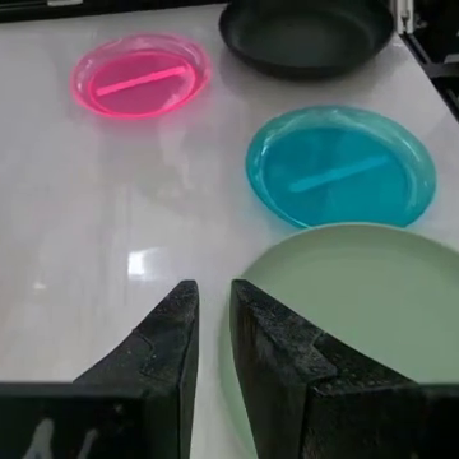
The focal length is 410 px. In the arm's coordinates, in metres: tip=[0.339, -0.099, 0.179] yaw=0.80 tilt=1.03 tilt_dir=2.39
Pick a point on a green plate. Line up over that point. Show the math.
Green plate: at (404, 306)
Spot straight below the gripper: (209, 452)
Offset right in the picture: about 0.140 m
Offset up in the picture: about 0.086 m
Picture right, in the arm's axes = (cos(yaw), sin(yaw)) = (cos(0.80), sin(0.80)) = (0.697, 0.717)
Picture up, in the arm's axes = (-sin(yaw), cos(yaw)) = (-0.717, 0.697)
Move = offset right * picture right + offset up * picture up = 0.140 * (0.697, 0.717) + 0.086 * (-0.717, 0.697) = (0.036, 0.160) m
Goal = tip + move = (0.339, -0.099) + (0.036, 0.160) = (0.375, 0.061) m
Distance to move = sqrt(0.036^2 + 0.160^2) = 0.164 m
Lined up to begin with (within 0.02 m)? 0.164 >= 0.02, so no
